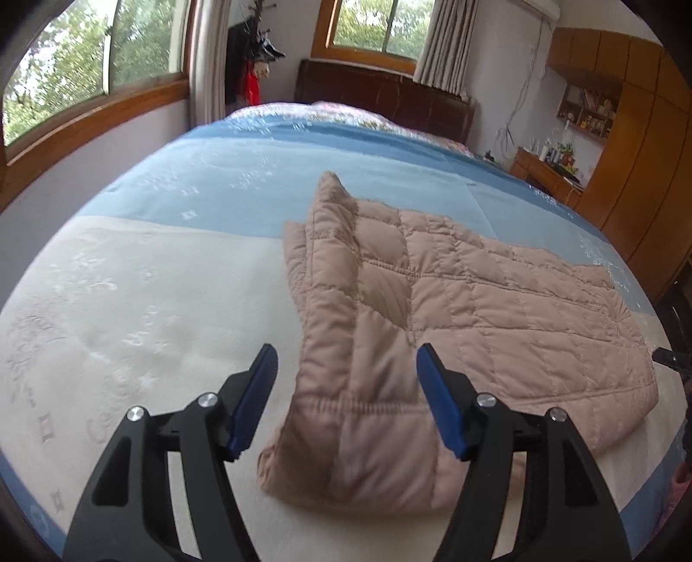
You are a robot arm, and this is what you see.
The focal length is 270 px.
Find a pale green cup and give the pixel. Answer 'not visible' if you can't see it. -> not visible
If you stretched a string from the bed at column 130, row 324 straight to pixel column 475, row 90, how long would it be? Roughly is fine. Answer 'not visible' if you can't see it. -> ~3.2 m.
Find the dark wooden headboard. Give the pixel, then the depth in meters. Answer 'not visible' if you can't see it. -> column 381, row 100, 2.2 m
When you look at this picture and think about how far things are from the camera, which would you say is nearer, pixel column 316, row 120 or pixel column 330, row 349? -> Pixel column 330, row 349.
